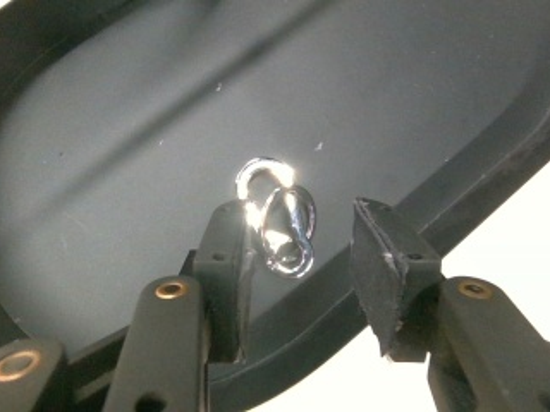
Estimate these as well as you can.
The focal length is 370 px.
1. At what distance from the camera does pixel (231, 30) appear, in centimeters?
15.6cm
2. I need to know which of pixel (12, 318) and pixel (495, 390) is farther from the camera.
pixel (12, 318)
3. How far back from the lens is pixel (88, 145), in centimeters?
14.1cm
